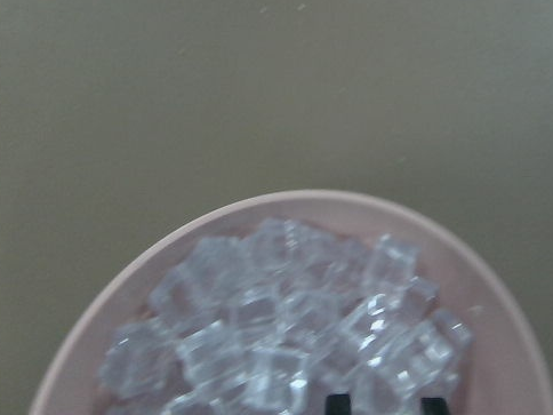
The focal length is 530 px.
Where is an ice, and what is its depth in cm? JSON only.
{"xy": [138, 358], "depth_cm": 22.3}
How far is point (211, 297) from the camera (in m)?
0.230
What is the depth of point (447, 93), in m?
0.355
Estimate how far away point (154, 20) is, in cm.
33.4
